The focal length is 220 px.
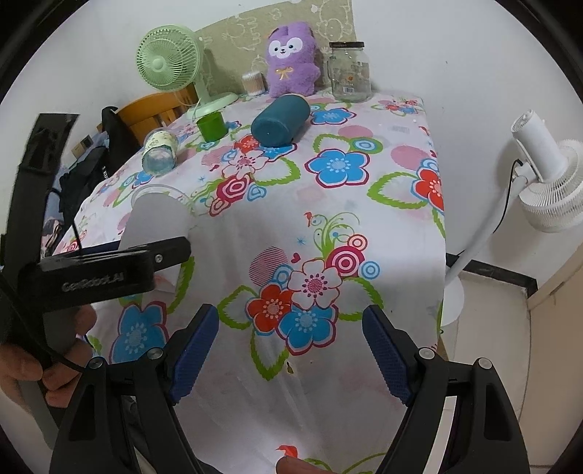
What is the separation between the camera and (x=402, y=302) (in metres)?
0.149

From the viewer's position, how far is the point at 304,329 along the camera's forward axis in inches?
5.99

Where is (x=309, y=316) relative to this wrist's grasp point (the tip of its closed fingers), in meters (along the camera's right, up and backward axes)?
(0.013, -0.012, -0.027)

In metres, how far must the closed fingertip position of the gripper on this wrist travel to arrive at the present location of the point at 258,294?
0.053

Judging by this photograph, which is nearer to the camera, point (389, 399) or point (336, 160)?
point (389, 399)

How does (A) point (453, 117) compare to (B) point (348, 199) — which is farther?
(A) point (453, 117)

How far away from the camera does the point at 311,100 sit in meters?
0.430

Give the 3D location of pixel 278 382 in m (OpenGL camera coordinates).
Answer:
(-0.008, -0.090, -0.132)

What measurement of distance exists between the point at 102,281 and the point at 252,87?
666 mm

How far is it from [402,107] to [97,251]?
1.799 feet

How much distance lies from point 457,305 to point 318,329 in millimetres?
897

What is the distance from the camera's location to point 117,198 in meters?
0.351

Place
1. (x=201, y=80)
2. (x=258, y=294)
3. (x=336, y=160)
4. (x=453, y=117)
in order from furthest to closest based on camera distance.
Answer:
(x=201, y=80)
(x=453, y=117)
(x=336, y=160)
(x=258, y=294)

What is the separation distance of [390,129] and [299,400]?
0.376 meters

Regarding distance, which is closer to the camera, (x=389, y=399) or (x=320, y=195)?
(x=389, y=399)

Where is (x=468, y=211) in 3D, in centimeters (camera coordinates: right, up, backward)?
(61.9, 13.0, -58.8)

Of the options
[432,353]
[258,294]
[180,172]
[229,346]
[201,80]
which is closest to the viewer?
[432,353]

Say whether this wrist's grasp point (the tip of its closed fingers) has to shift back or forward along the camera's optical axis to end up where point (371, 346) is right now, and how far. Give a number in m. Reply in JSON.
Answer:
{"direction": "back", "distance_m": 0.032}

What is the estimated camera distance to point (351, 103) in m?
0.391

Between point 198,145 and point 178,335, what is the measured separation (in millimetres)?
411

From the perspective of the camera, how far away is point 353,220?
20.2 cm

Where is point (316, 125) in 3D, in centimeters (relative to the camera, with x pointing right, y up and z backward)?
(4.5, 20.7, -33.5)

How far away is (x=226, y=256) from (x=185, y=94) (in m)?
0.747

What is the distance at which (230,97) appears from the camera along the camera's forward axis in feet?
1.789

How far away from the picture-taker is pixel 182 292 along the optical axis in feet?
0.621

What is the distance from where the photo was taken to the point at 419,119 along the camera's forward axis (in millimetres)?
318

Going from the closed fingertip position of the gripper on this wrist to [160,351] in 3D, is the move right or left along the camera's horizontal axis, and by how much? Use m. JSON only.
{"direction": "left", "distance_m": 0.052}
